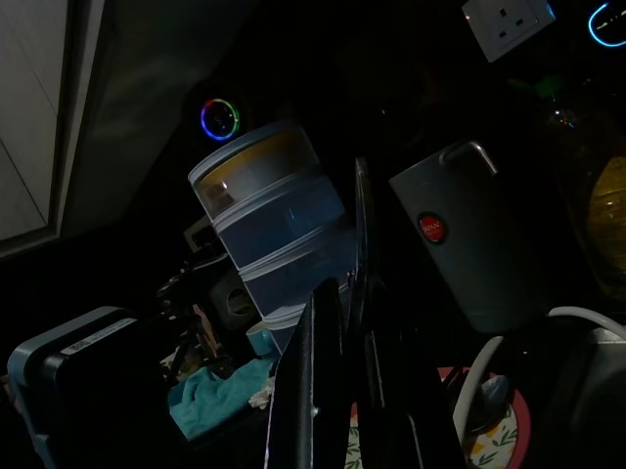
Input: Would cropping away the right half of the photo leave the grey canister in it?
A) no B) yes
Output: A
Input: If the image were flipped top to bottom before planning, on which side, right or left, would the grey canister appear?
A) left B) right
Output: B
